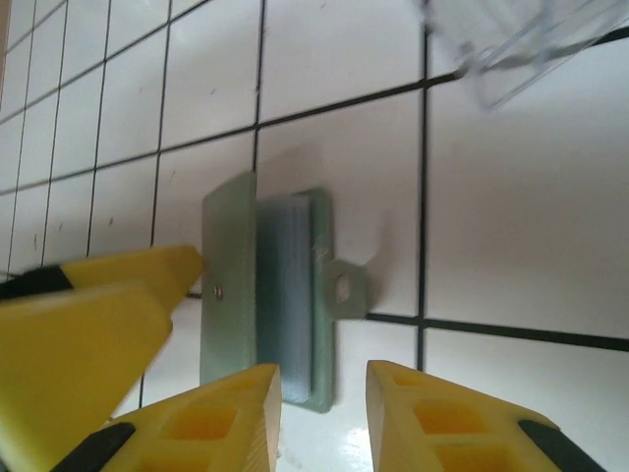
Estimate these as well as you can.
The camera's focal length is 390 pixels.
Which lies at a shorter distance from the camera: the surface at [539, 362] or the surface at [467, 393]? the surface at [467, 393]
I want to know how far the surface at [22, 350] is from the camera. 69 millimeters
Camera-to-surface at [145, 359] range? 85 millimeters
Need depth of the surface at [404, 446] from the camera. 57 millimeters
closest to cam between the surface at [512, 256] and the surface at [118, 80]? the surface at [512, 256]
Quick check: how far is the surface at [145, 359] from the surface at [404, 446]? 58 millimeters
